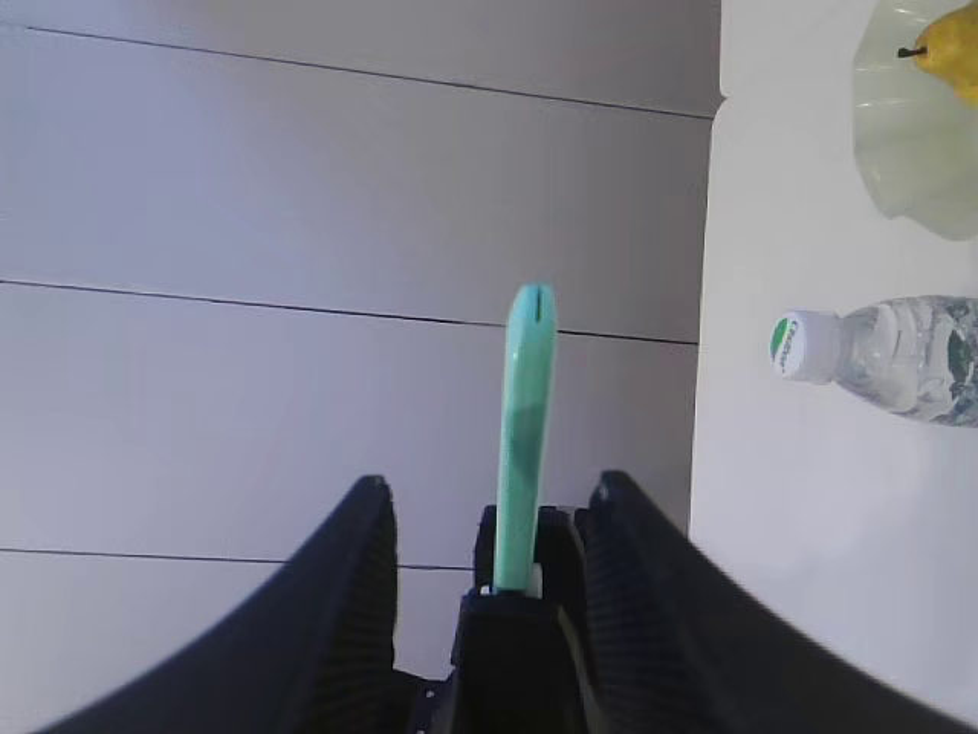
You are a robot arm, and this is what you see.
Q1. pointing at the pear at (945, 52): required horizontal and vertical move
Use millimetres.
A1. right 252mm, up 45mm

Q2. Looking down the gripper's axis, how far ahead of the tips is the pear at (945, 52)? Use millimetres.
A2. 323mm

